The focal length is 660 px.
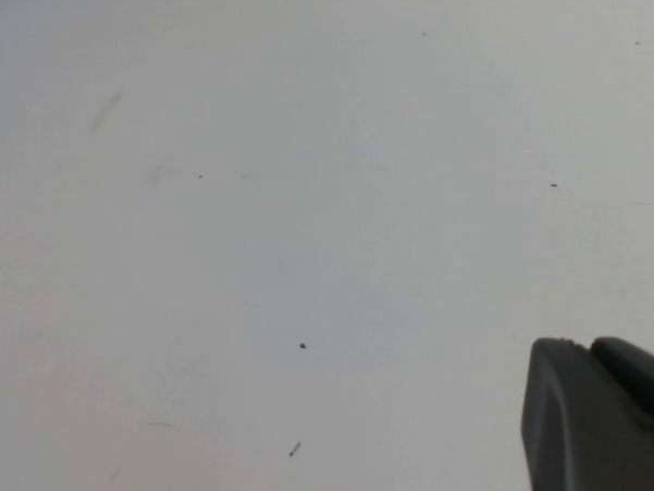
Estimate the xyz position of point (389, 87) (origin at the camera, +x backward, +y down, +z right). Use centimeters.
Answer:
(-43.8, -10.5, 4.1)

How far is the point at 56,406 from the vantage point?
0.287 metres

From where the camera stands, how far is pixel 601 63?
0.433m

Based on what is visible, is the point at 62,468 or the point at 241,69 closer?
the point at 62,468

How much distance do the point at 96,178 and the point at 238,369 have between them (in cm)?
18.1

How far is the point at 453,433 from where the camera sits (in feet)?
0.828

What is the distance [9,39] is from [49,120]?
139 mm

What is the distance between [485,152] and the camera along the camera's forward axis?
380mm

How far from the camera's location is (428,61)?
45.5cm

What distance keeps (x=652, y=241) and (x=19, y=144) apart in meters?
0.384

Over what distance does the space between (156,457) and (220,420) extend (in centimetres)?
2.8

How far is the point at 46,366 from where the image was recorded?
0.997 feet

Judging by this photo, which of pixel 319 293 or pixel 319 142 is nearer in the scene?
pixel 319 293

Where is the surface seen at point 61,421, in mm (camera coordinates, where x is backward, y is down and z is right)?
(-281, 75, -113)

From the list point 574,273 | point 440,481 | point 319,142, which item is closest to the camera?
point 440,481

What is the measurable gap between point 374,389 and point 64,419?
0.434 feet

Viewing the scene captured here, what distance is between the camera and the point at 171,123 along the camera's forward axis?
0.435 m

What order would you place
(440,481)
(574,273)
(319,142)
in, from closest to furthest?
(440,481)
(574,273)
(319,142)

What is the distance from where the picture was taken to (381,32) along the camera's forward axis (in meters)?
0.487

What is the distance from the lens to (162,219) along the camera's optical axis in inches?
14.53

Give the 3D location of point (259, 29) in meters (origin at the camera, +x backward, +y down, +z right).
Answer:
(-0.512, -0.167, -0.052)

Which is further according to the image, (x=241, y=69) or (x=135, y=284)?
(x=241, y=69)

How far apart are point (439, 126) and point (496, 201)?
7.6 centimetres
